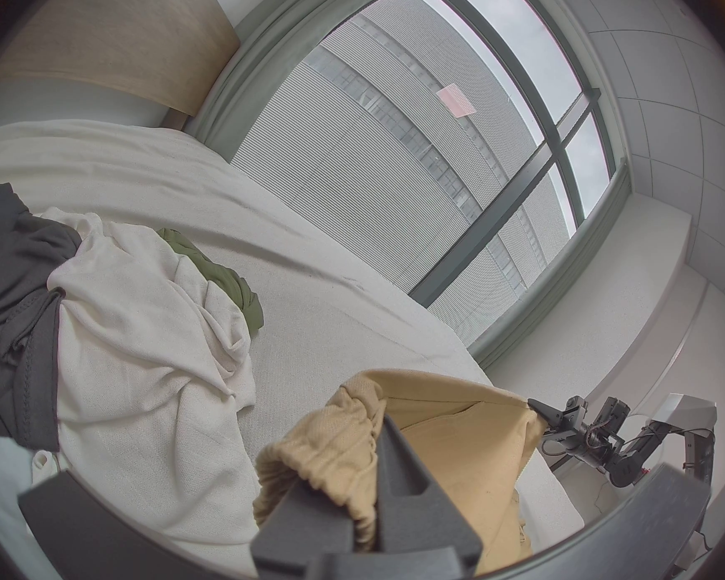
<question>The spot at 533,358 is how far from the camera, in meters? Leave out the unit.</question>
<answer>1.495</answer>
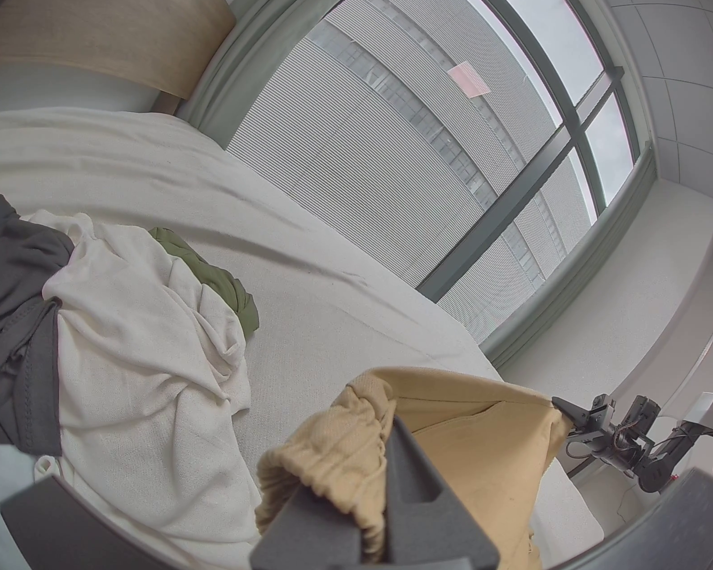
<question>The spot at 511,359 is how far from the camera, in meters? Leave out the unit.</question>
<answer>1.672</answer>
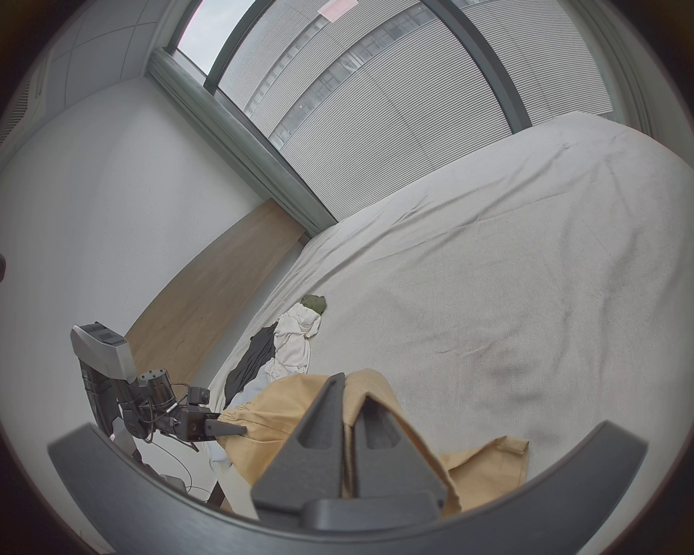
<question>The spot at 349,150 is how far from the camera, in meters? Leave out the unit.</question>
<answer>1.064</answer>
